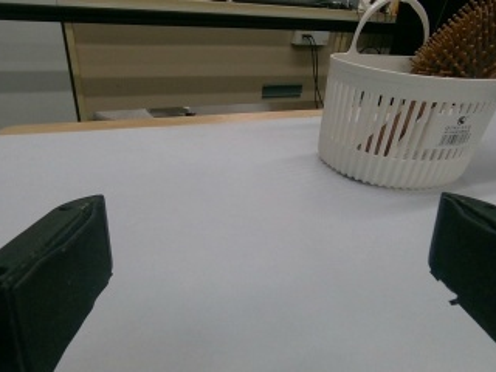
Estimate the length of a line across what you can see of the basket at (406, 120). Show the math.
Actual size ≈ 14.8 cm
Opposite edges: (331, 66), (472, 152)
Apparent size = sqrt((472 - 331)^2 + (152 - 66)^2) = 165 px
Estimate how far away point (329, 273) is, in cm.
20.6
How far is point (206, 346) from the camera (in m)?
0.159
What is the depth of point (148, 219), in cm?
24.6
